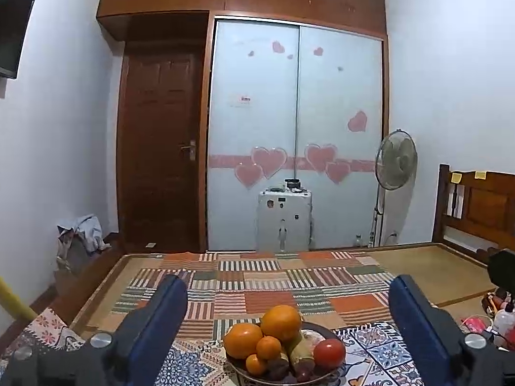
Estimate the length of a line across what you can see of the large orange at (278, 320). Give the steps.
True span ≈ 6.1 cm
Edges: (263, 314), (300, 329)
Span in the image = √((300 − 263)² + (329 − 314)²) = 40 px
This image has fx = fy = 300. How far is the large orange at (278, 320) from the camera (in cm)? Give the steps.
Depth = focal length × true span ÷ span in the image = 300 × 6.1 ÷ 40 = 45.8 cm
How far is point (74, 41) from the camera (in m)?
1.575
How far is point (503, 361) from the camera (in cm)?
6.3
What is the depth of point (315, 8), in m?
2.235
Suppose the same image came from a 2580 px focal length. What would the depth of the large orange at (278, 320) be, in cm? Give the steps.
Depth = focal length × true span ÷ span in the image = 2580 × 6.1 ÷ 40 = 393.4 cm
